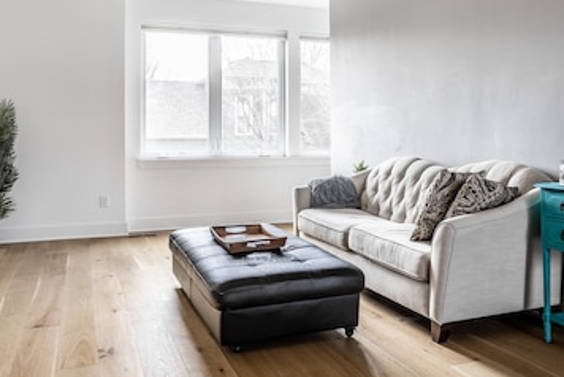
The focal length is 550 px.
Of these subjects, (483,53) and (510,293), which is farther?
(483,53)

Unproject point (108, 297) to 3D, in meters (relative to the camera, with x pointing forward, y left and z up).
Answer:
(3.71, 1.14, -0.71)

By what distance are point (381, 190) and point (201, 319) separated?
1813 millimetres

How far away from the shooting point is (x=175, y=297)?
3702 millimetres

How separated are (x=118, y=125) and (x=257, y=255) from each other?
327 centimetres

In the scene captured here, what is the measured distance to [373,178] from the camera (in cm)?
453

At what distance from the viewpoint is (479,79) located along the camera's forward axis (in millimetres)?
3704

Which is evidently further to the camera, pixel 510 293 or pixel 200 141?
pixel 200 141

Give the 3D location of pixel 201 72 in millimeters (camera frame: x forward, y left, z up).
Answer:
(6314, 935, 1362)

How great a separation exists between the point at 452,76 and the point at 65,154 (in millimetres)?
3879

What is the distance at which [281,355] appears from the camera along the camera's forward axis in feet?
9.03

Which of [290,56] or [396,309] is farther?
[290,56]

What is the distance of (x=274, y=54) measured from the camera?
6.64 meters

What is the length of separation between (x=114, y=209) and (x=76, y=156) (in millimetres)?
689

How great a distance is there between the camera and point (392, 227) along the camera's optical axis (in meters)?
3.68

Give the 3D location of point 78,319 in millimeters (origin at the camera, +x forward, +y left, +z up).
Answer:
(3275, 1182, -750)

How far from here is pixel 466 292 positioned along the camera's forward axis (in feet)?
9.50

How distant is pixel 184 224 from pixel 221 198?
51 centimetres

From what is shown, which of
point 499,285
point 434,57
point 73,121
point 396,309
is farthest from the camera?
point 73,121

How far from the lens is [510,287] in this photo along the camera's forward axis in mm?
2994

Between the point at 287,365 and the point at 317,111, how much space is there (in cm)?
459

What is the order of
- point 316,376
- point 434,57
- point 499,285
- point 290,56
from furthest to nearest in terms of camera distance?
point 290,56 → point 434,57 → point 499,285 → point 316,376

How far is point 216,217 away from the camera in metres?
6.44
